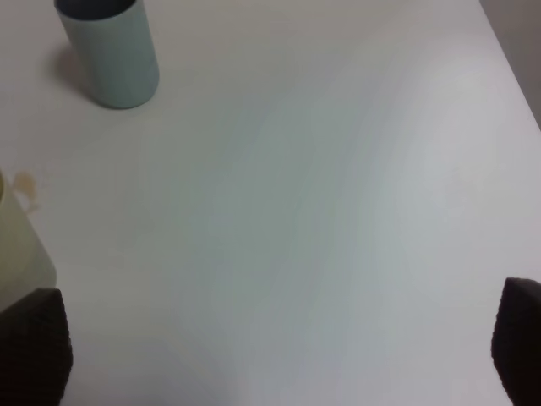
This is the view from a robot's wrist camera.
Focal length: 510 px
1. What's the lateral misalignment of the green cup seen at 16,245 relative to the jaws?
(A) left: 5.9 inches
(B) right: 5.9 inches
(A)
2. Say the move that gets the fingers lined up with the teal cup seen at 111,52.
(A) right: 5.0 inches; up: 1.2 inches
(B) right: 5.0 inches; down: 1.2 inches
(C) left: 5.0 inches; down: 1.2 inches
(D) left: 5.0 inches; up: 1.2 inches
(D)
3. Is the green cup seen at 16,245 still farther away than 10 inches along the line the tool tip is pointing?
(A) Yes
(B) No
(B)
